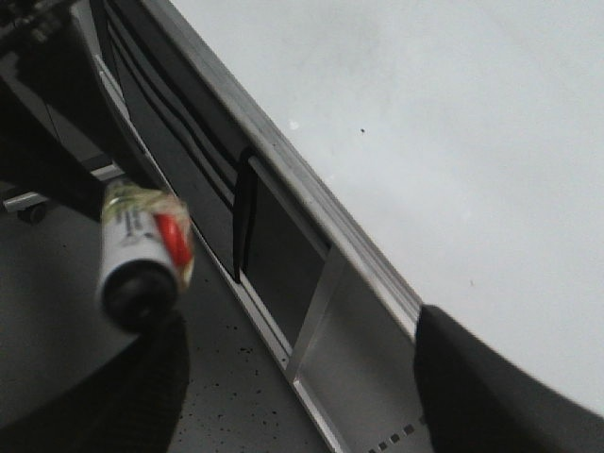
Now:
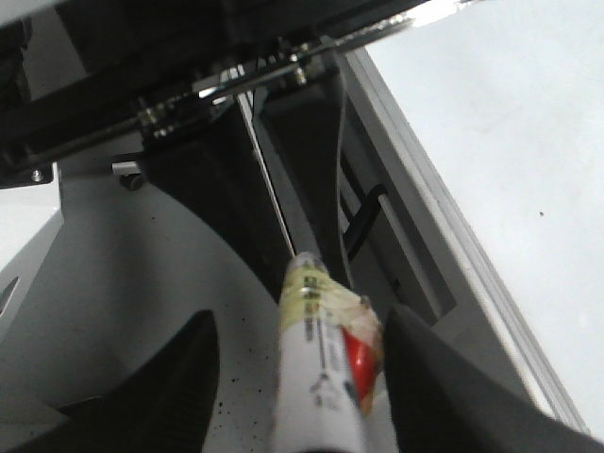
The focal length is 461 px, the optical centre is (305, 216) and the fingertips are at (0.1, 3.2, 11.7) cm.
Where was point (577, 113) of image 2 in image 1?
[374, 26]
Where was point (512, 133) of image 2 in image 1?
[324, 60]
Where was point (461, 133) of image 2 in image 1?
[280, 72]
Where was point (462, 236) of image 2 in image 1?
[301, 172]
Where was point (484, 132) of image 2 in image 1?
[300, 66]
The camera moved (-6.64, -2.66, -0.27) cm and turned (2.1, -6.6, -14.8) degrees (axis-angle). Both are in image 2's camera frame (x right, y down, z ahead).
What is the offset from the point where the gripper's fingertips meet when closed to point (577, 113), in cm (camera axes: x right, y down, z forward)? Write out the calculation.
Same point in image 1: (374, 26)
Lens distortion: small
With the camera's turn undone = (374, 26) rotated by (-2.1, 6.6, 14.8) degrees = (473, 71)
Shift in x = 473 - 577 = -104 px
Pixels from centre = 473 - 305 = 168 px
Depth = (focal length * move right - pixels from centre * move ahead) / shift = (461 * (-6.64) - 168 * (-0.27)) / (-104) = (-3061.04 - (-45.36)) / (-104) = -3015.68 / (-104) = 29.0 cm
Right of the camera: about 16.9 cm
Down from the camera: about -6.4 cm
Offset = (right, down, depth) - fingertips = (16.9, -6.4, 29.0) - (0.1, 3.2, 11.7) = (16.8, -9.6, 17.3) cm
Between the fingers? no
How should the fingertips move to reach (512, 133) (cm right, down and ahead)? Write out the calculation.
Same point in image 1: (324, 60)
Lens distortion: small
With the camera's turn undone = (324, 60) rotated by (-2.1, 6.6, 14.8) degrees = (414, 93)
Shift in x = 414 - 512 = -98 px
Pixels from centre = 414 - 305 = 109 px
Depth = (focal length * move right - pixels from centre * move ahead) / shift = (461 * (-6.64) - 109 * (-0.27)) / (-98) = (-3061.04 - (-29.43)) / (-98) = -3031.61 / (-98) = 30.9 cm
Right of the camera: about 13.7 cm
Down from the camera: about -5.5 cm
Offset = (right, down, depth) - fingertips = (13.7, -5.5, 30.9) - (0.1, 3.2, 11.7) = (13.6, -8.7, 19.2) cm
Between the fingers? no
